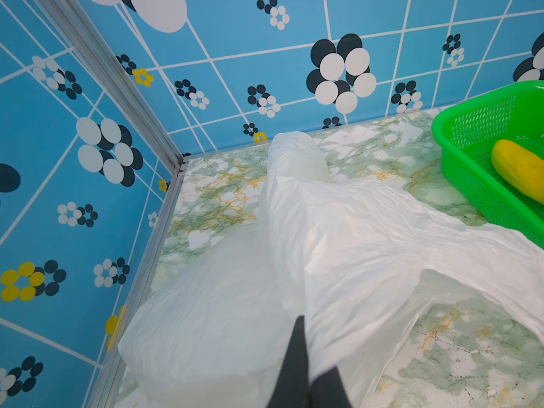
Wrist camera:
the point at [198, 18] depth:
0.458 metres
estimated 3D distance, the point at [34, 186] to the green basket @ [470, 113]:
0.696 metres
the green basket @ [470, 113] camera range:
0.376 metres
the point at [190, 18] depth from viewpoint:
0.458 metres
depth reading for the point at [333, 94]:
0.551 metres
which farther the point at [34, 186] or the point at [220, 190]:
the point at [220, 190]
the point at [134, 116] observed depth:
0.577 metres
